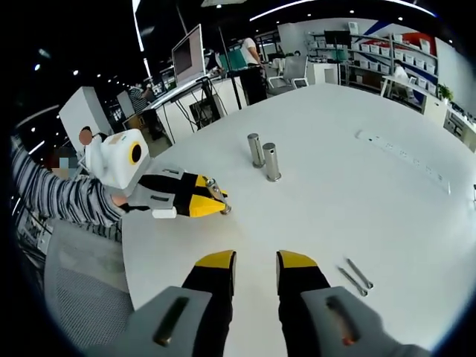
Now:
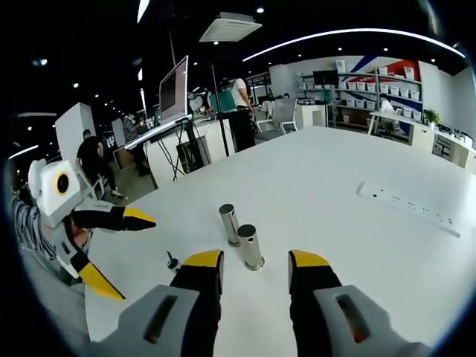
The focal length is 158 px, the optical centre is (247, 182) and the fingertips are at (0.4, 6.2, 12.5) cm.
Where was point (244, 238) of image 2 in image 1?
[267, 150]
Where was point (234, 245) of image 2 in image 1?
[258, 166]
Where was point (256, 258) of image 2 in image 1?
[274, 172]
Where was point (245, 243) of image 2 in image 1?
[268, 155]
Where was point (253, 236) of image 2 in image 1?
[273, 149]
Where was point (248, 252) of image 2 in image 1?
[270, 163]
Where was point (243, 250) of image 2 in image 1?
[265, 166]
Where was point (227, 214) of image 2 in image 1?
[253, 139]
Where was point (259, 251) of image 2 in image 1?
[277, 167]
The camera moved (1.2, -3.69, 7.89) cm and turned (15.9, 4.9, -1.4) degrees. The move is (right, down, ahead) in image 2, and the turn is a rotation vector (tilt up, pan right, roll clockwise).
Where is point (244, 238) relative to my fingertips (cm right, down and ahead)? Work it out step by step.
Match in image 1: (267, 150)
Lens distortion: too large to triangulate
Depth ≈ 14.8 cm
Right of the camera ≈ -0.3 cm
Down from the camera ≈ 5.5 cm
Offset = (right, down, depth) - fingertips = (-0.3, 5.5, 14.8) - (0.4, 6.2, 12.5) = (-0.7, -0.7, 2.3) cm
If I closed now, would that point be between the fingertips? no
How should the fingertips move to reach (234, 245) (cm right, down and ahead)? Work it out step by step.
Match in image 1: (258, 166)
Lens distortion: too large to triangulate
Depth ≈ 21.4 cm
Right of the camera ≈ -1.9 cm
Down from the camera ≈ 9.1 cm
Offset = (right, down, depth) - fingertips = (-1.9, 9.1, 21.4) - (0.4, 6.2, 12.5) = (-2.3, 2.9, 8.9) cm
If I closed now, would that point be between the fingertips? no
